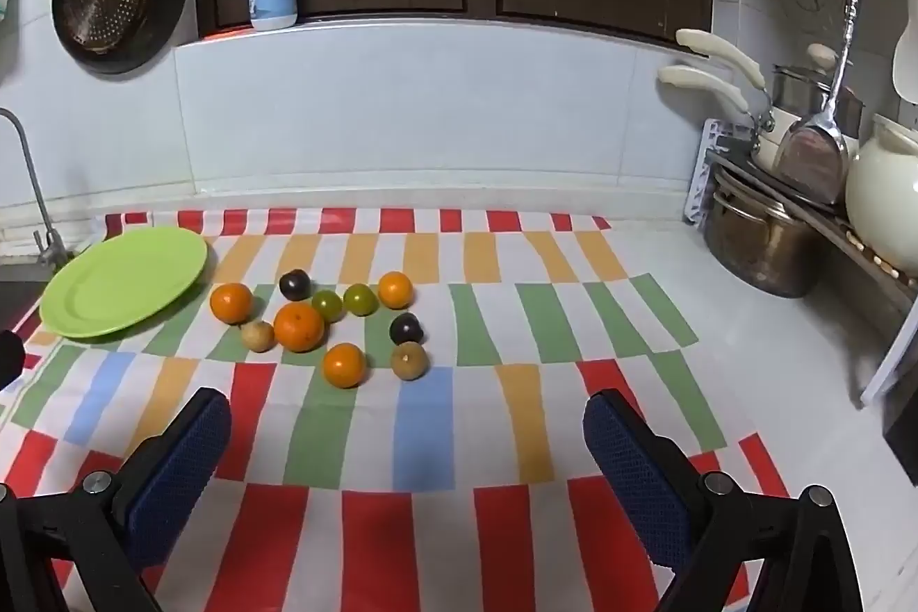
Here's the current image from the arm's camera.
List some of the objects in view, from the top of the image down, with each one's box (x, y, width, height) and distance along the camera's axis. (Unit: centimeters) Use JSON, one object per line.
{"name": "stainless steel pot", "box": [705, 167, 120, 130], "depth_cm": 39.6}
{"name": "green plate", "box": [40, 227, 168, 111], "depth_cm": 41.5}
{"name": "dark purple fruit", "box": [279, 269, 33, 32], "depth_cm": 39.2}
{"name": "orange fruit", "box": [378, 271, 35, 39], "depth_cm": 38.1}
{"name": "orange fruit", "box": [209, 283, 45, 42], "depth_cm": 35.4}
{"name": "green fruit", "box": [343, 283, 35, 33], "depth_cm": 37.6}
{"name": "green fruit", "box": [311, 290, 32, 34], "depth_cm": 36.6}
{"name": "orange fruit", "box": [273, 301, 52, 52], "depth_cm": 32.8}
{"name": "dark purple fruit", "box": [389, 312, 36, 33], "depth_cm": 34.0}
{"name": "orange fruit", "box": [321, 342, 45, 47], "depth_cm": 29.9}

